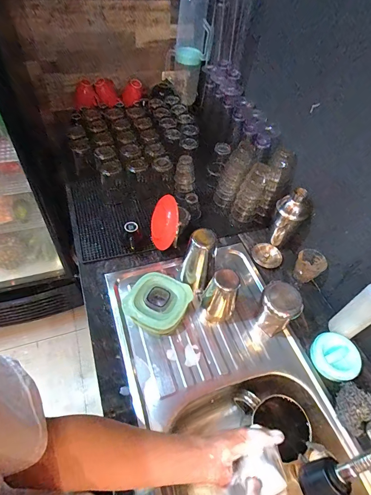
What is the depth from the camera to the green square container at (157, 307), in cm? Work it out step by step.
Edges: (128, 291), (182, 320)
Real size parallel to the image plane ≈ 14.6 cm
Size in pixels = sqrt((182 - 128)^2 + (320 - 291)^2) = 61 px
Focal length ≈ 300 px
Distance = focal length * real size / size in pixels = 300 * 14.6 / 61 = 71.8 cm
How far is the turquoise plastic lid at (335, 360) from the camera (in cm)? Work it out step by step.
Edges: (309, 356), (361, 356)
Real size parallel to the image plane ≈ 11.7 cm
Size in pixels = 361 - 309 = 52 px
Distance = focal length * real size / size in pixels = 300 * 11.7 / 52 = 67.5 cm
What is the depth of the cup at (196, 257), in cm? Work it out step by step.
Edges: (210, 229), (193, 292)
Real size parallel to the image plane ≈ 15.7 cm
Size in pixels = sqrt((210 - 193)^2 + (292 - 229)^2) = 65 px
Distance = focal length * real size / size in pixels = 300 * 15.7 / 65 = 72.5 cm
